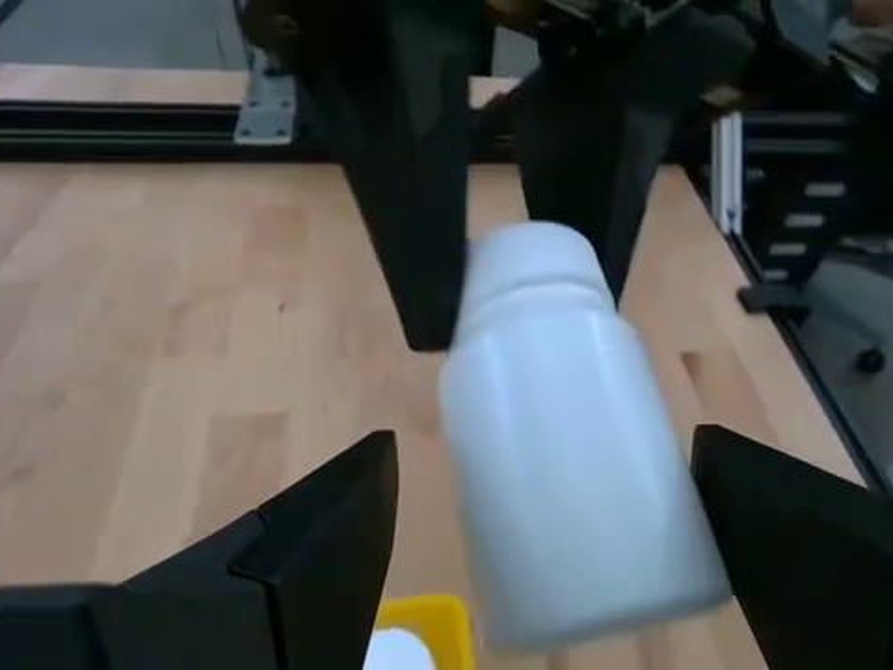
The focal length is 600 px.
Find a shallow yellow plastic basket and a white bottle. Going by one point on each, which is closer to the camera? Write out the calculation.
Shallow yellow plastic basket: at (428, 615), depth ≈ 26.5 cm
White bottle: at (594, 551), depth ≈ 8.2 cm
Compare the depths: 8.2 < 26.5
Closer to the camera: white bottle
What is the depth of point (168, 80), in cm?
64.4
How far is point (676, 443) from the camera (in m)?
0.096
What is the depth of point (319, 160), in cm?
57.7
